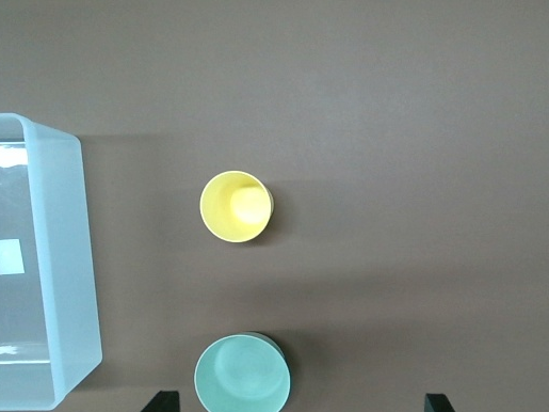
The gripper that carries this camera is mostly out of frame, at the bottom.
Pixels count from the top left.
The gap from the gripper tips to the bowl near x=243, y=380 is around 40.1 cm.
